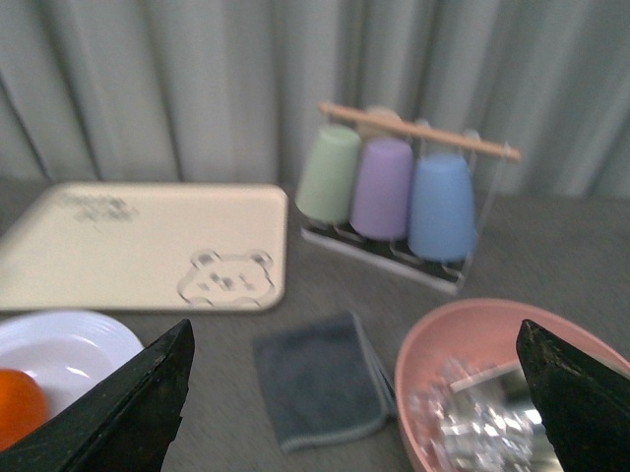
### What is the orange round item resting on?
On the white plate

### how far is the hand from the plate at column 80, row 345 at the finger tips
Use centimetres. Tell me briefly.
Estimated at 39.4 centimetres.

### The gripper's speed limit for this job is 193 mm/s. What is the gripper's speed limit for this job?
The gripper's speed limit is 193 mm/s.

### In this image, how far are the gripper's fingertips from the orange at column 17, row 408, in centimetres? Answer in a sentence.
It's 34.4 centimetres.

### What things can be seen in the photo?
There is a cream board with a bear face, a rack of cups, a folded dark cloth, a white plate with an orange round item, and a pink bowl with shiny items in it.

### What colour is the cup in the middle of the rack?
Purple

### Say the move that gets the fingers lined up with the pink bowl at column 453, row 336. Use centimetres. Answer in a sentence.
Jog 12.0 centimetres right and 19.0 centimetres down.

